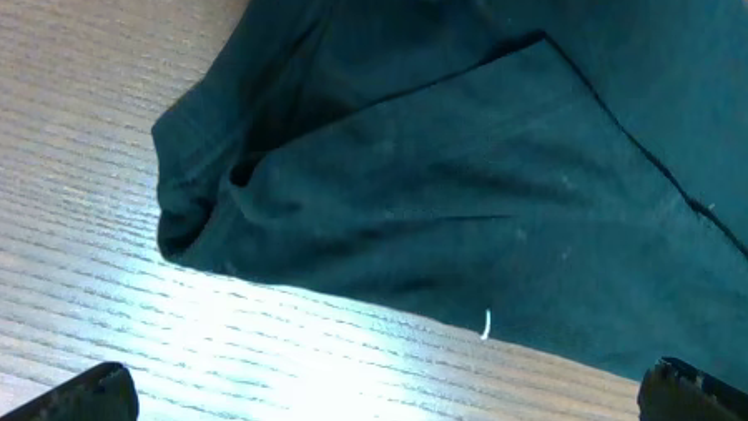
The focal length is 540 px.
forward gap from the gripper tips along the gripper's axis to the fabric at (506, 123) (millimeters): 126
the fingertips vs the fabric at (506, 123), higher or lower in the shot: lower
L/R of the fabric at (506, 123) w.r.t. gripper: right
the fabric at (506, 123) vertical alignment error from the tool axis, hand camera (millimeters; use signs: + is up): 7
